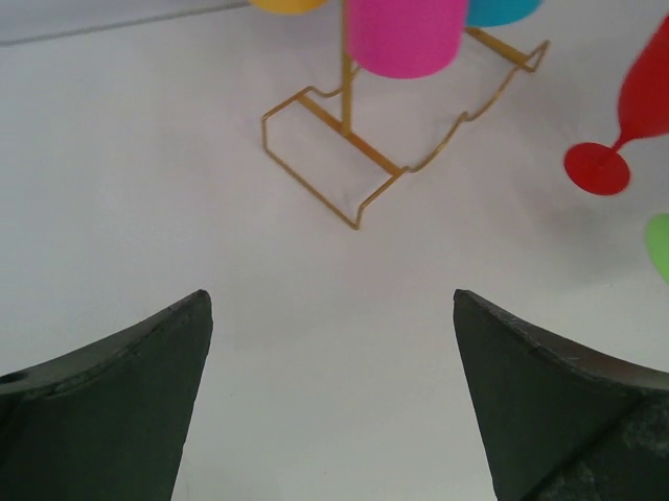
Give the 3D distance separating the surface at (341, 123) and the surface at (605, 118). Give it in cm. 33.9 cm.
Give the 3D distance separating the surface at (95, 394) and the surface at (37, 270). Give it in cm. 41.9 cm.
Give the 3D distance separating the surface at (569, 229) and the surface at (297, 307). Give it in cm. 30.1 cm.
